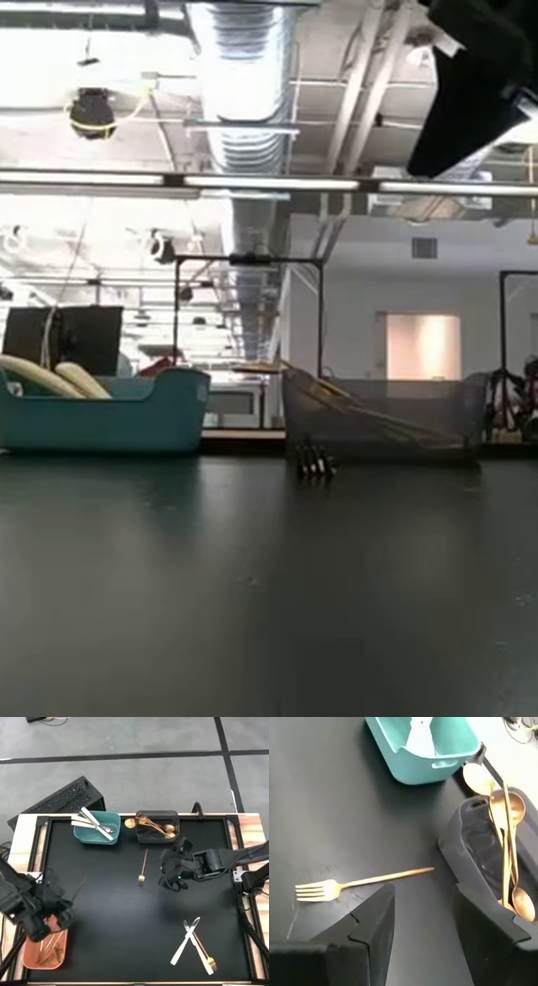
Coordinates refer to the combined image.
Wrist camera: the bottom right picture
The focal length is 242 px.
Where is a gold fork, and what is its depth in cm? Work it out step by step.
Location: (355, 881)
Endpoints: (297, 896), (430, 871)
Size in pixels = √((430 − 297)² + (896 − 871)²) = 135 px
True size ≈ 17.9 cm
Distance from the camera = focal length × true size ÷ size in pixels = 242 × 17.9 ÷ 135 = 32.1 cm
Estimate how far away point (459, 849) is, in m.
0.32
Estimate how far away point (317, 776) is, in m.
0.36
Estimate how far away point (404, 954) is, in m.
0.29
